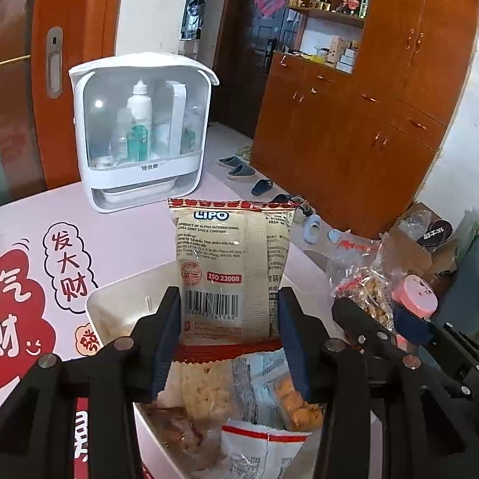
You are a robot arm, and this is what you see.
**Test: the upright beige LIPO packet width greater than 20 millimeters? Reply YES or NO.**
YES

**How far is the rice-cracker pack at (x=204, y=392) located from the upright beige LIPO packet at (x=232, y=263)?**
190 millimeters

**Report the depth value at the pink table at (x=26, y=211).**
472 millimeters

**In this picture, how far from the camera is the white bin?**
299 millimeters

